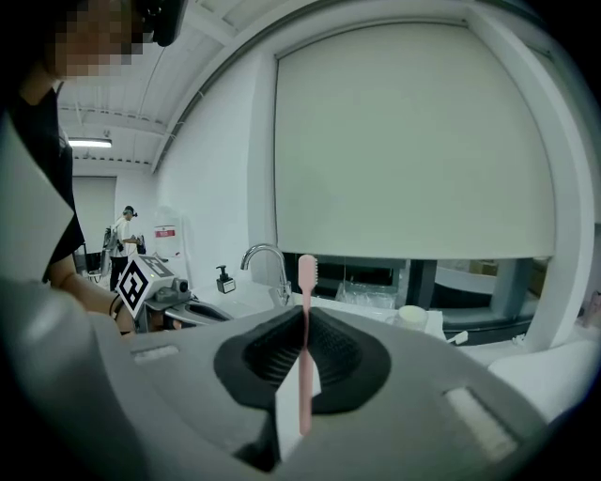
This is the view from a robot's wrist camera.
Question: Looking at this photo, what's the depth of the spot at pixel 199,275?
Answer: Depth: 1.075m.

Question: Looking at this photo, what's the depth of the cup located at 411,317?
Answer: Depth: 0.286m.

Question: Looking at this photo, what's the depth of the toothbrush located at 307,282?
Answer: Depth: 0.117m.

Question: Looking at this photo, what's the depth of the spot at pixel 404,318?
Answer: Depth: 0.291m.

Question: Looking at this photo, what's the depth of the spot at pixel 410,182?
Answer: Depth: 0.469m.

